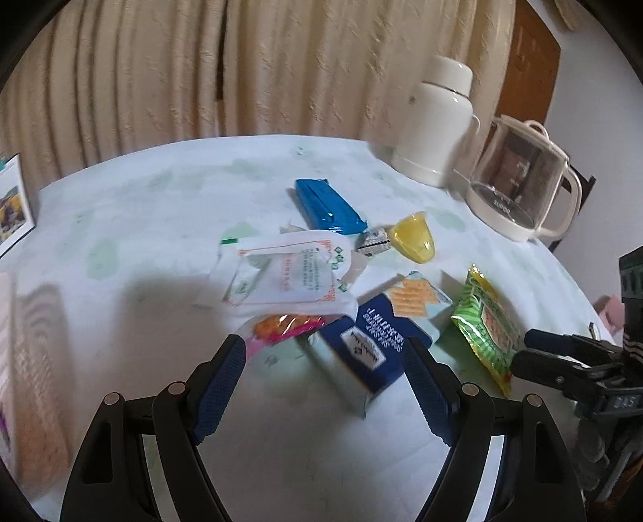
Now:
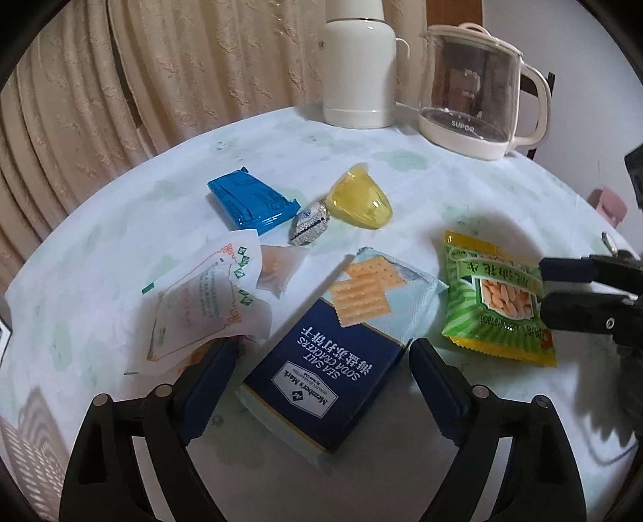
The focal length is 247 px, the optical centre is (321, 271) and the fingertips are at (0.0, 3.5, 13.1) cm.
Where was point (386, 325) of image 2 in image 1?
[422, 324]
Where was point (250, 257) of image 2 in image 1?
[344, 257]
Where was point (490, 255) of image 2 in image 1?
[494, 297]
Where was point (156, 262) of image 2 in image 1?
[233, 224]
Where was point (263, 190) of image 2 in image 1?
[344, 204]
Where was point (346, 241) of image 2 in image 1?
[396, 264]
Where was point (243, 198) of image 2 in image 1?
[328, 204]
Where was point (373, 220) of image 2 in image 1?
[419, 256]
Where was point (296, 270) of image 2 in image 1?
[362, 272]
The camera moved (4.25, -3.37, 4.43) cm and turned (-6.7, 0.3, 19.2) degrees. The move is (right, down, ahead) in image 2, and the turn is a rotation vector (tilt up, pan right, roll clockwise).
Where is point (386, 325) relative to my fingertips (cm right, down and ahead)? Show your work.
Same point in image 1: (422, 324)
Lens distortion: small
With the camera's turn undone = (422, 324) rotated by (6.7, -0.3, -19.2) degrees = (426, 260)
Shift in y = 260 − 325 = -65 px
Pixels from centre = 260 − 271 = -11 px
Depth = (focal length × move down − pixels from centre × move ahead) / shift = (247 × (-3.37) − (-11) × 4.43) / (-65) = (-832.39 − (-48.73)) / (-65) = -783.66 / (-65) = 12.1 cm
Right of the camera = (x − centre x) × depth / focal length = (386 − 321) × 12.1 / 247 = 3.2 cm
Down from the camera = (y − centre y) × depth / focal length = (325 − 271) × 12.1 / 247 = 2.6 cm
Offset = (right, down, depth) − fingertips = (3.2, 2.6, 12.1) − (0.0, 3.5, 13.1) = (3.2, -0.9, -1.0) cm
If I closed now, would that point be between the fingertips? maybe
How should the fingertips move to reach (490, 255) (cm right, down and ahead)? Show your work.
Same point in image 1: (494, 297)
Lens distortion: too large to triangulate
Depth ≈ 14.3 cm
Right of the camera ≈ 11.7 cm
Down from the camera ≈ -1.2 cm
Offset = (right, down, depth) − fingertips = (11.7, -1.2, 14.3) − (0.0, 3.5, 13.1) = (11.7, -4.7, 1.2) cm
If I closed now, would that point be between the fingertips? no
